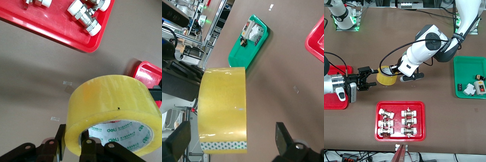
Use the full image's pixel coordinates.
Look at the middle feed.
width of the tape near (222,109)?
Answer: approximately 4.9 cm
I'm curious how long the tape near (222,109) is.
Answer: approximately 9.8 cm
